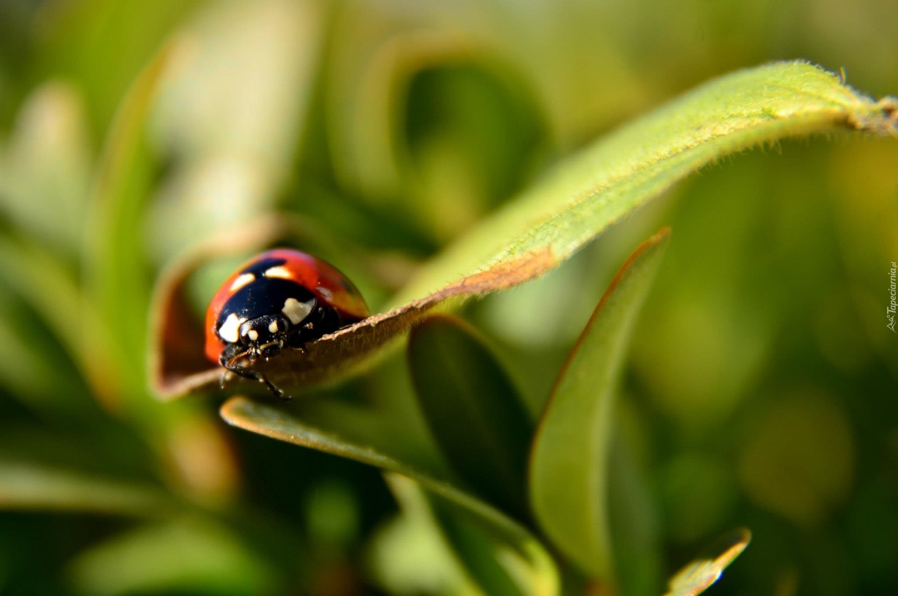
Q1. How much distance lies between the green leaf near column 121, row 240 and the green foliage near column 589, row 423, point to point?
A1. approx. 2.4 centimetres

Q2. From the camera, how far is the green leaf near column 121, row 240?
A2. approx. 5.3 centimetres

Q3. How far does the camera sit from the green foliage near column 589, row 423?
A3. approx. 4.1 centimetres

